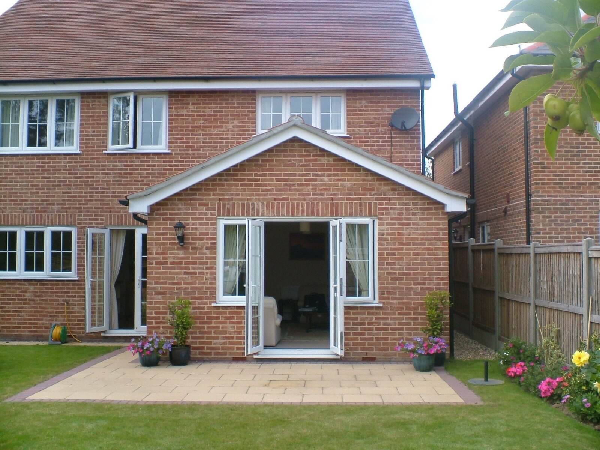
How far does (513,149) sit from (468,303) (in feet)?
11.6

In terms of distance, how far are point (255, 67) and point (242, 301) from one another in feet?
17.8

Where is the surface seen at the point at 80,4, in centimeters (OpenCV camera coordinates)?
(-629, -632, 1722)

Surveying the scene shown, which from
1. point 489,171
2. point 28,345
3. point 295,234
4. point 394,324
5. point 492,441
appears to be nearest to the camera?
point 492,441

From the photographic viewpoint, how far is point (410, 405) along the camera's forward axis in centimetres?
727

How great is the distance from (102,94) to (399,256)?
746 cm

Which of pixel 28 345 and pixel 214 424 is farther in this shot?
pixel 28 345

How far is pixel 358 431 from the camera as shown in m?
6.20

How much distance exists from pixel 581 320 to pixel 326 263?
1007 cm

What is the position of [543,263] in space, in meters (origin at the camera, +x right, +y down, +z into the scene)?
(3.63, 0.57, 8.98)

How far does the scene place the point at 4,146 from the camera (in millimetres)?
13250

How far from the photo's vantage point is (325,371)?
9.42 m

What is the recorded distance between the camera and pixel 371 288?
33.4 ft

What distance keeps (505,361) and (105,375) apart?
608 centimetres

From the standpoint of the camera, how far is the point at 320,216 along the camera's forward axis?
10.2m

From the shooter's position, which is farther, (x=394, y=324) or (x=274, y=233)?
(x=274, y=233)

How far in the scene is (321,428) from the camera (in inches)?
249

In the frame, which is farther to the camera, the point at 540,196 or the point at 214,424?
the point at 540,196

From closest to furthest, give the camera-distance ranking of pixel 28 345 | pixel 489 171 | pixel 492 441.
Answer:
pixel 492 441, pixel 28 345, pixel 489 171

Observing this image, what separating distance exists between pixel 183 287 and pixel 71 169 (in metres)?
4.59

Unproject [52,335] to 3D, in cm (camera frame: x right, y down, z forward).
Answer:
(-508, 226, 1234)

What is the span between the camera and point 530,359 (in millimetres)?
8562

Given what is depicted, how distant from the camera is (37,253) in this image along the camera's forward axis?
13.0 m
